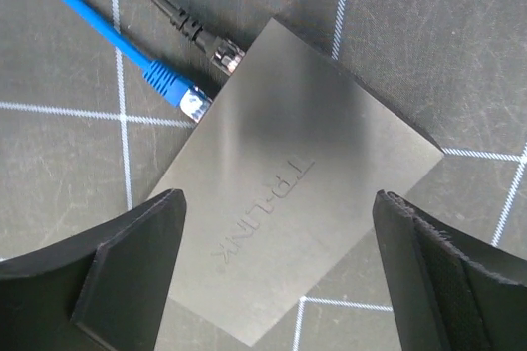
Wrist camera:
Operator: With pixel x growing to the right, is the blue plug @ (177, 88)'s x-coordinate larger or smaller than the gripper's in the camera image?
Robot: smaller
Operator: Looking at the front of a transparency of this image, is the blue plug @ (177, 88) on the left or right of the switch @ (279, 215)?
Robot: left
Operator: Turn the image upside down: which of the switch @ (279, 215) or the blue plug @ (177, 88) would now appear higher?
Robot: the switch
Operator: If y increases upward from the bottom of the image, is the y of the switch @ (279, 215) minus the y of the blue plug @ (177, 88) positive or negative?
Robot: negative
